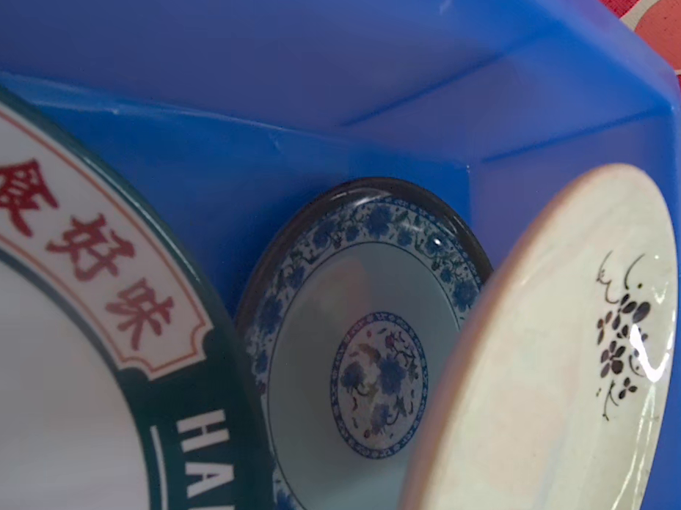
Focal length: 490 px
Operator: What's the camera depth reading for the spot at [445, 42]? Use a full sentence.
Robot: The z-distance from the camera to the spot at [445, 42] is 5.0 in.
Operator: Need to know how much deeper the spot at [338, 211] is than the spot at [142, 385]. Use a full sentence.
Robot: Relative to the spot at [142, 385], the spot at [338, 211] is further back by 2.4 in.
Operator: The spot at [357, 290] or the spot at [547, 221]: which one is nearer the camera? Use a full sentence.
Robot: Out of the spot at [357, 290] and the spot at [547, 221], closest to the camera is the spot at [547, 221].
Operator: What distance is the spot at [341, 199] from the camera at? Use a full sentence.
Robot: In camera coordinates, the spot at [341, 199] has a depth of 6.7 in.
